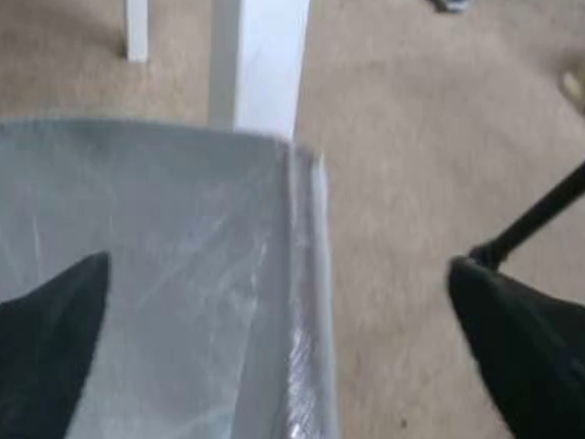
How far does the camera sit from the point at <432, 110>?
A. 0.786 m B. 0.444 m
A. 0.786 m
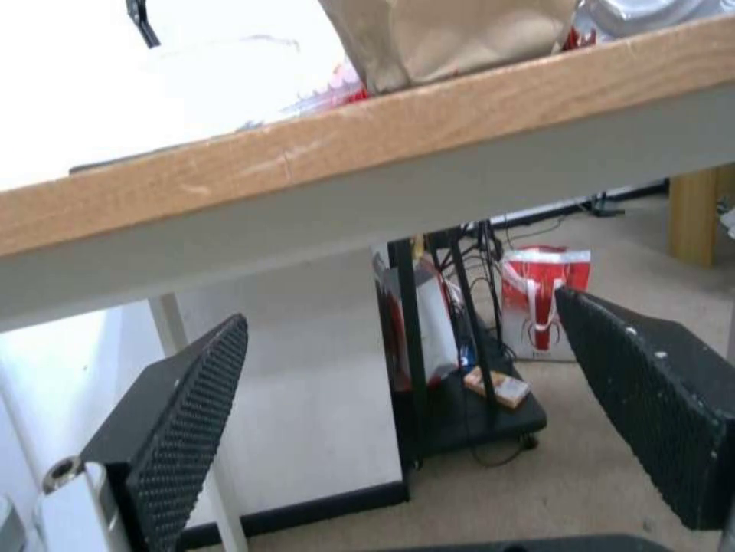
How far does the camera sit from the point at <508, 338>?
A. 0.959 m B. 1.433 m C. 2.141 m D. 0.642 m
B. 1.433 m
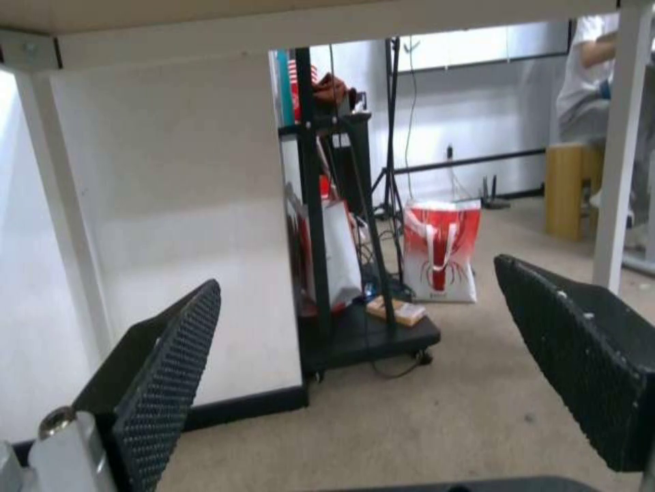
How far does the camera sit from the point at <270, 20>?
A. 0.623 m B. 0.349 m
A. 0.623 m
